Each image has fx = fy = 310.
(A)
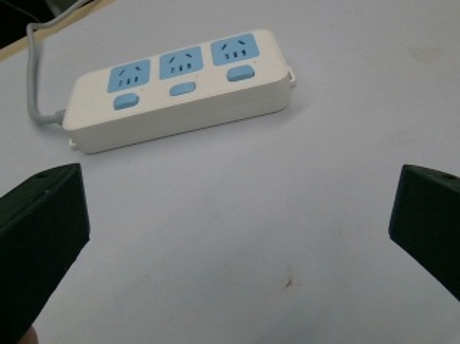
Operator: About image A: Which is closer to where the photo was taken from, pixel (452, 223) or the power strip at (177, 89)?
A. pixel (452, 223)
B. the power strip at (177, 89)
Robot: A
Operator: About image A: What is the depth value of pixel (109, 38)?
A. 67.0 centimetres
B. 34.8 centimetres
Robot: B
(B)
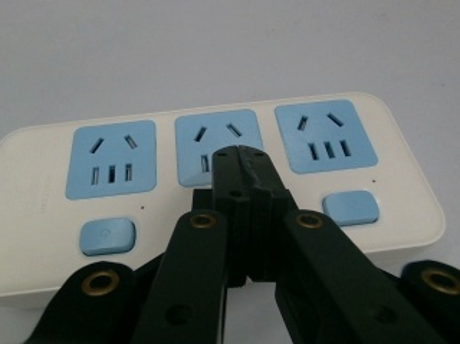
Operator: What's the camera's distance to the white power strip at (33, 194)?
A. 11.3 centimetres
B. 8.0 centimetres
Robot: A
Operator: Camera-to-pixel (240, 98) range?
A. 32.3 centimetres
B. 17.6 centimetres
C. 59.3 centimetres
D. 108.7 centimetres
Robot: B
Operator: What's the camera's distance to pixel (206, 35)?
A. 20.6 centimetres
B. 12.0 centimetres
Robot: A
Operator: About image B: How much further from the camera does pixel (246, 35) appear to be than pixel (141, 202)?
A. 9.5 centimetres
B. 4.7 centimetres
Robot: A
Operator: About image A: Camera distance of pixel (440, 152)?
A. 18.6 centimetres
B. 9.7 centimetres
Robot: A
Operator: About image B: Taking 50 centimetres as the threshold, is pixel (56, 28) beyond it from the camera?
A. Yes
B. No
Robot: B
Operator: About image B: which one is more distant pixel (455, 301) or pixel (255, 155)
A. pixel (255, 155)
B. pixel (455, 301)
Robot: A
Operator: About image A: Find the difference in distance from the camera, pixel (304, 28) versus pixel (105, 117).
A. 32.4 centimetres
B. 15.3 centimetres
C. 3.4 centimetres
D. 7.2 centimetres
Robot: D
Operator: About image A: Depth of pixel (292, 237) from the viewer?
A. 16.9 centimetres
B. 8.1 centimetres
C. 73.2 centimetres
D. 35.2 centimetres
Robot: A
